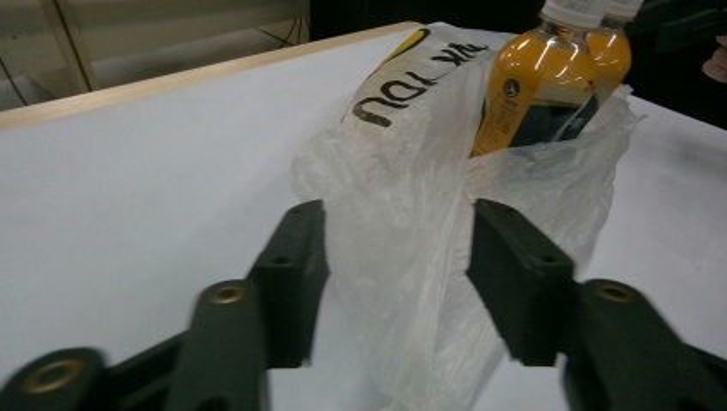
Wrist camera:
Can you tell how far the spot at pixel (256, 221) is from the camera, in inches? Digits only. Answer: 10.4
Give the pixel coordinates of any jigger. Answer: Not found
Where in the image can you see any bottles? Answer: (525, 81)
